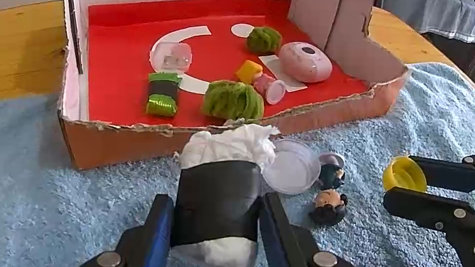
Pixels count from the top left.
what depth is the pink case at
(A) 10.9 inches (B) 18.1 inches (C) 6.5 inches
Answer: (A) 10.9 inches
Estimate how far the blue towel @ column 16, row 177 lies from the pink case @ column 304, row 62 in the physical scene.
(A) 15.2 inches (B) 10.3 inches (C) 4.7 inches (D) 6.9 inches
Answer: (B) 10.3 inches
i wonder if the pink case is wider than 1 inch
(A) No (B) Yes
Answer: (B) Yes
Estimate the camera's range to the blue towel.
(A) 7.1 inches (B) 26.8 inches (C) 13.7 inches
Answer: (A) 7.1 inches
